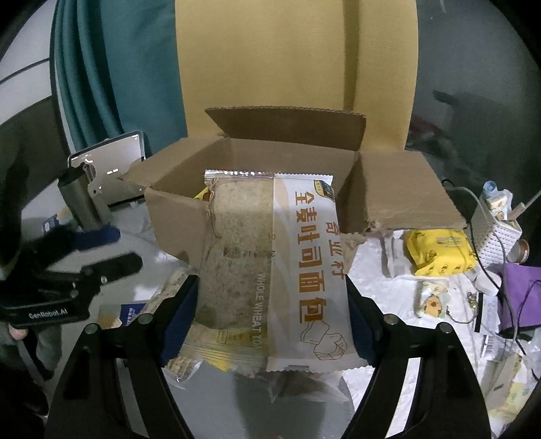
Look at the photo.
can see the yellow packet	yes
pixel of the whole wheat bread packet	270,256
